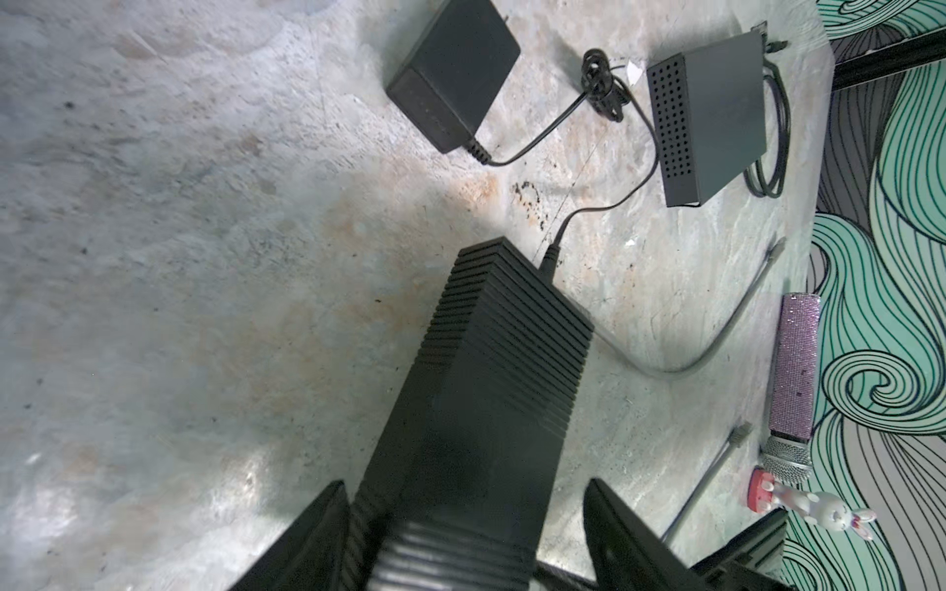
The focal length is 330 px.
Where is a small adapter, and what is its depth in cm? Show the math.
Pixel: (445, 87)
Edge pixels: (417, 44), (495, 96)
Size in pixels = √((495 − 417)² + (96 − 44)²) = 94 px
Actual size ≈ 3.6 cm
Depth = focal length × actual size / size in pixels = 330 × 3.6 / 94 = 12.6 cm
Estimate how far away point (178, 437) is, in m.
0.108
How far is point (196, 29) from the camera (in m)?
0.105
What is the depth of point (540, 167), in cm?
19.2
